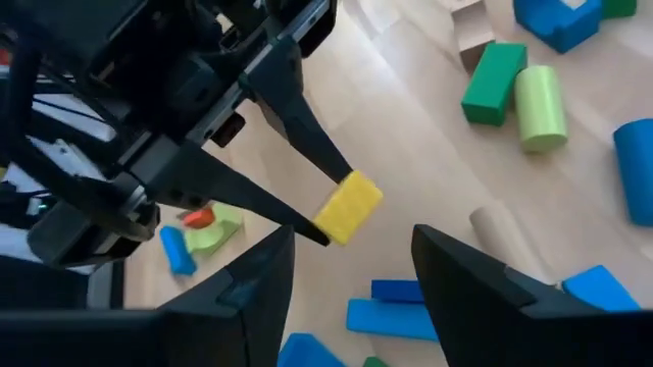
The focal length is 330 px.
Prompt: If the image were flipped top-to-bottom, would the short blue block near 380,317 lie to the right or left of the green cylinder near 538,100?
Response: left

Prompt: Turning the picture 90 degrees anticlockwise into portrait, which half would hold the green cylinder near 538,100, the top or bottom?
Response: top

